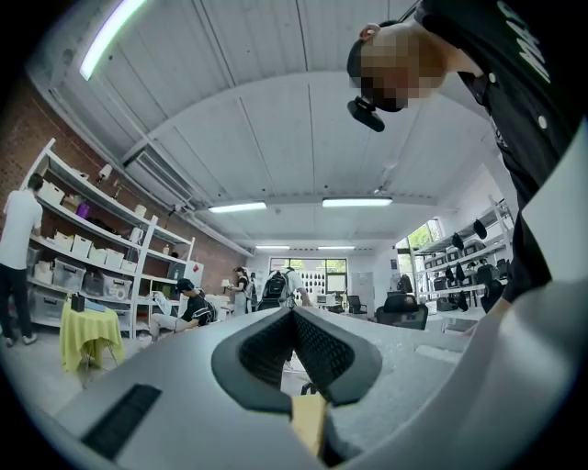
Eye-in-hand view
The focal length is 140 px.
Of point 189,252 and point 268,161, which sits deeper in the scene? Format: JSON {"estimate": "point 189,252"}
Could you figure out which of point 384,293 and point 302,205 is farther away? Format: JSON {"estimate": "point 384,293"}
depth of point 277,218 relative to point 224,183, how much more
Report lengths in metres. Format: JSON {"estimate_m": 1.22}
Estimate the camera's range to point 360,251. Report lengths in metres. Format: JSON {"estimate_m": 5.64}
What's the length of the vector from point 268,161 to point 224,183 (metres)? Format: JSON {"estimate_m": 1.06}
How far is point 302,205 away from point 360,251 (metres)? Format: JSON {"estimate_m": 4.22}
